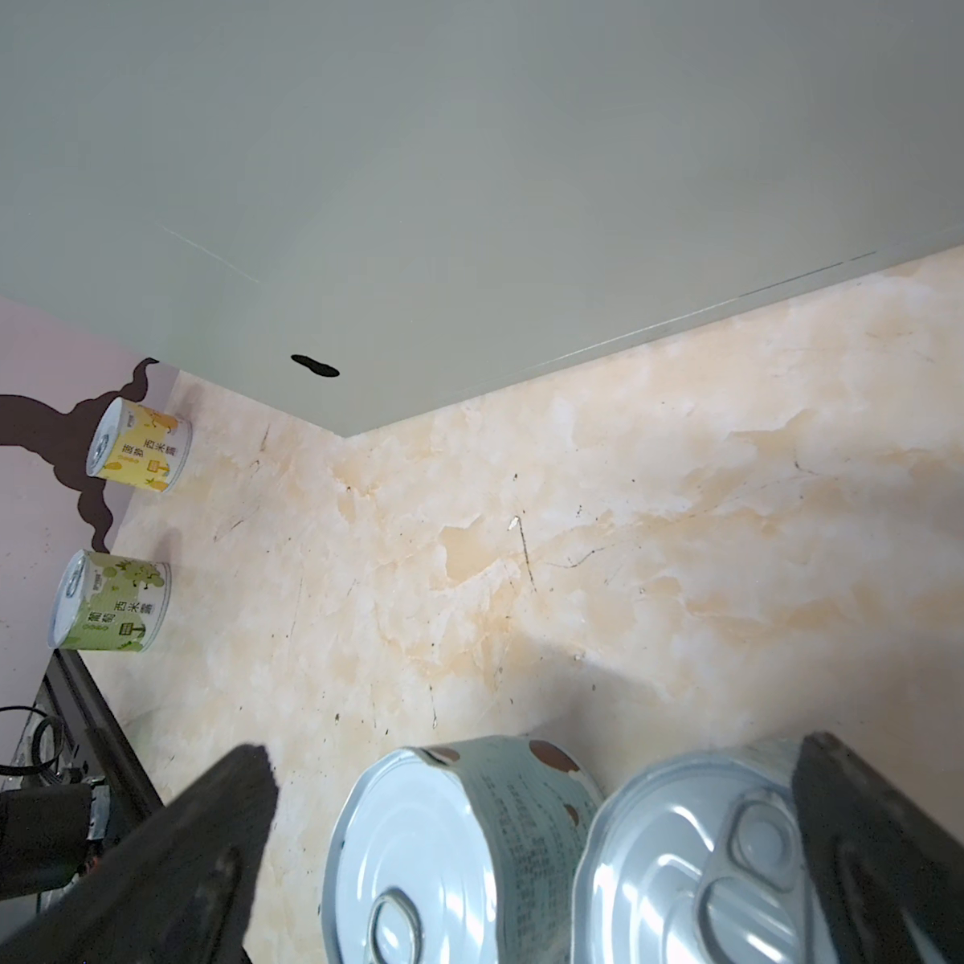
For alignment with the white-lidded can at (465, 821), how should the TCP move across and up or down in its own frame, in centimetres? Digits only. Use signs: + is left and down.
1.6, 6.3
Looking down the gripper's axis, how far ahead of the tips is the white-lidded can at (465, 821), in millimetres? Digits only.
30
